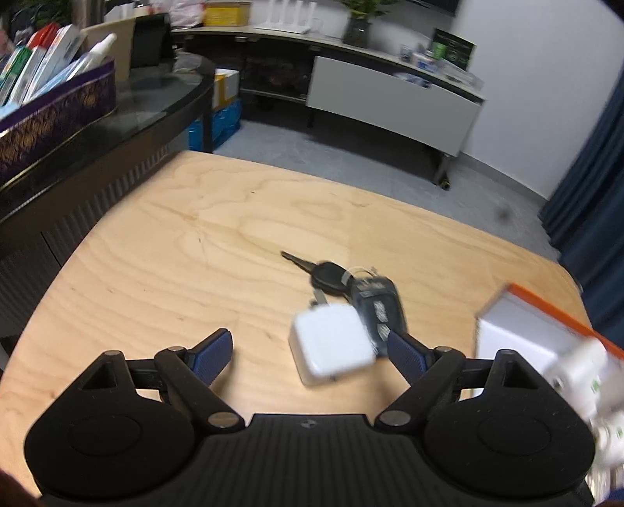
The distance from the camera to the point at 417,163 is 123.0 cm.
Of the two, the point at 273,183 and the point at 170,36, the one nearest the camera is the point at 273,183.
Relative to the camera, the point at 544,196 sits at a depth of 129.7 cm.
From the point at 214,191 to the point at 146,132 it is 9.1 cm.
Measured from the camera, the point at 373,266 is 23.8 cm away.
